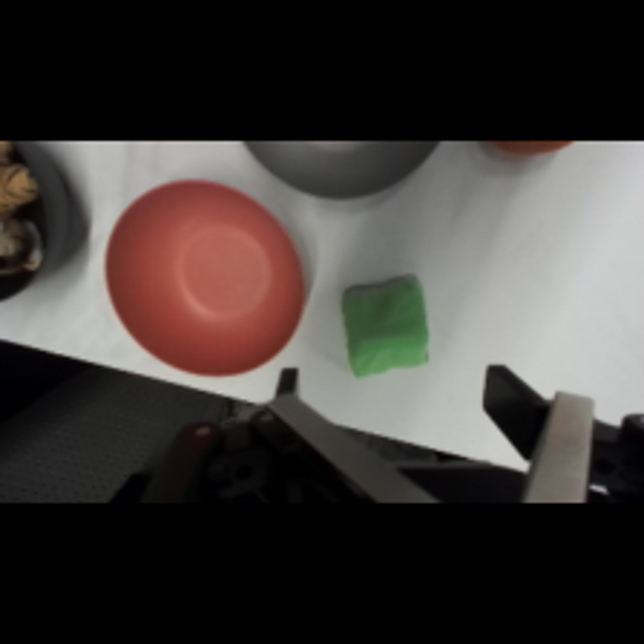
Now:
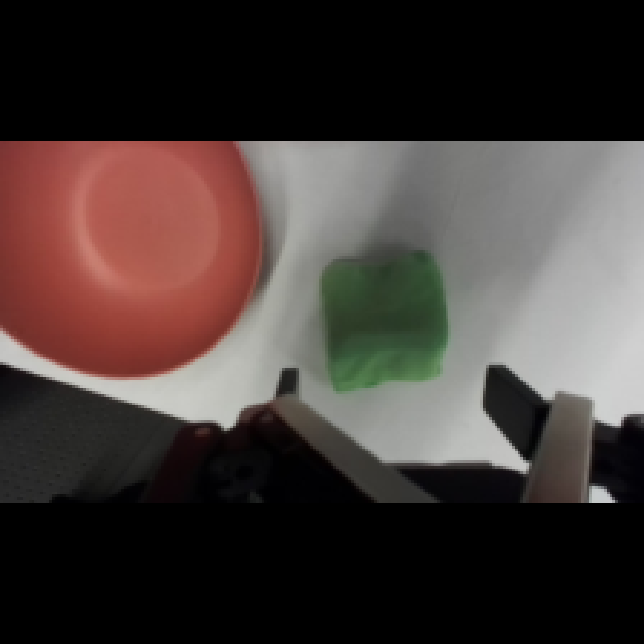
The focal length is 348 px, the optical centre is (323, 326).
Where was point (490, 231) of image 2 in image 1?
[454, 261]
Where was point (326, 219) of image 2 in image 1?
[342, 262]
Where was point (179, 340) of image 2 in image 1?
[252, 350]
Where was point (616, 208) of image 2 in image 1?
[540, 239]
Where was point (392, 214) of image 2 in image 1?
[386, 255]
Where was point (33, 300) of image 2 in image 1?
[159, 330]
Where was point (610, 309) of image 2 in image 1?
[545, 307]
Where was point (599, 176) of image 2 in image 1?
[526, 220]
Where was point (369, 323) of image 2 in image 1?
[375, 331]
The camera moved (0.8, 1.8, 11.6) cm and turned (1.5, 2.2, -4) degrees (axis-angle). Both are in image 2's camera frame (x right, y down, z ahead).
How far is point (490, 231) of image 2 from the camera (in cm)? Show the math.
In image 1: (454, 261)
Lens distortion: small
With the camera's turn undone = (454, 261) rotated by (-1.5, -2.2, 4) degrees = (442, 280)
Shift in y = 280 - 231 = 49 px
Pixels from centre = 280 - 326 = -46 px
Depth = (focal length × move down - pixels from centre × move ahead) / shift = (348 × 1.8 - (-46) × 11.6) / 49 = (626.4 - (-533.6)) / 49 = 1160 / 49 = 23.7 cm
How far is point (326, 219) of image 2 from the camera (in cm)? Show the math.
In image 1: (342, 262)
Lens distortion: small
With the camera's turn undone = (342, 262) rotated by (-1.5, -2.2, 4) degrees = (333, 272)
Shift in y = 272 - 219 = 53 px
Pixels from centre = 272 - 326 = -54 px
Depth = (focal length × move down - pixels from centre × move ahead) / shift = (348 × 1.8 - (-54) × 11.6) / 53 = (626.4 - (-626.4)) / 53 = 1252.8 / 53 = 23.6 cm
